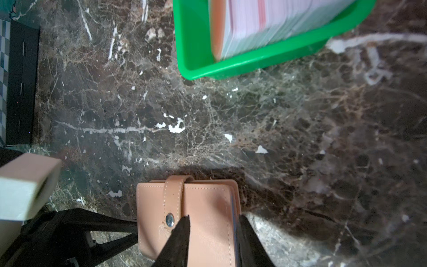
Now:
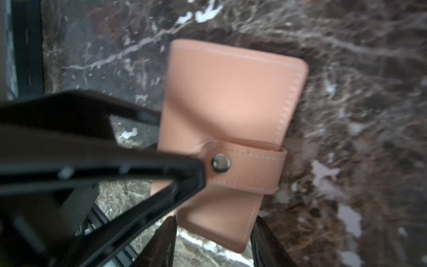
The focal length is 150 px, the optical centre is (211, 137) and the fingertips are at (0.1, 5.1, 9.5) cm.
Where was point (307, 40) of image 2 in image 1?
[232, 167]
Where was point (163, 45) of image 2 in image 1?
[145, 137]
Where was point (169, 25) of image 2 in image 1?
[150, 125]
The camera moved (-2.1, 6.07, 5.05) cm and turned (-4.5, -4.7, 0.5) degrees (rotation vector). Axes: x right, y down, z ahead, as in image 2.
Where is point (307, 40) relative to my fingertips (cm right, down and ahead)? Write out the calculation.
Same point in image 1: (232, 167)
Lens distortion: small
Without the rotation = (232, 167) rotated by (4.5, 4.7, -0.5) degrees = (245, 155)
Disparity in y = 155 - 40 = 115 px
Pixels from centre = 155 - 137 = 18 px
Depth = (focal length * move down - pixels from centre * move ahead) / disparity = (150 * 6.07 - 18 * 5.05) / 115 = (910.5 - 90.9) / 115 = 819.6 / 115 = 7.1 cm
Right of the camera ~ 4.6 cm
Down from the camera ~ -4.3 cm
Offset = (right, down, depth) - fingertips = (4.6, -4.3, 7.1) - (0.1, 5.1, 9.5) = (4.5, -9.4, -2.4) cm
Between the fingers? no
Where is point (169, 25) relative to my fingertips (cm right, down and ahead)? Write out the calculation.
Same point in image 1: (150, 125)
Lens distortion: small
Without the rotation = (150, 125) rotated by (4.5, 4.7, -0.5) degrees = (163, 114)
Disparity in y = 114 - 25 = 89 px
Pixels from centre = 114 - 137 = -23 px
Depth = (focal length * move down - pixels from centre * move ahead) / disparity = (150 * 6.07 - (-23) * 5.05) / 89 = (910.5 - (-116.15)) / 89 = 1026.65 / 89 = 11.5 cm
Right of the camera ~ -3.3 cm
Down from the camera ~ -8.0 cm
Offset = (right, down, depth) - fingertips = (-3.3, -8.0, 11.5) - (0.1, 5.1, 9.5) = (-3.4, -13.1, 2.0) cm
Between the fingers? no
